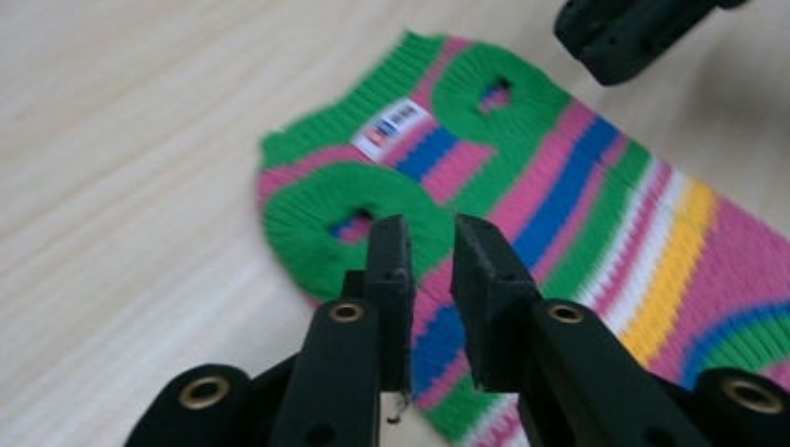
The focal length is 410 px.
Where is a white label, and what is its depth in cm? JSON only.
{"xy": [384, 129], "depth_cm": 18.3}
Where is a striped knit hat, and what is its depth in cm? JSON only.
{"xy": [457, 135], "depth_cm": 18.7}
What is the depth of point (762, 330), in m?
0.161
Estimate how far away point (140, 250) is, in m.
0.153
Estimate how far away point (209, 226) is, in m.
0.160
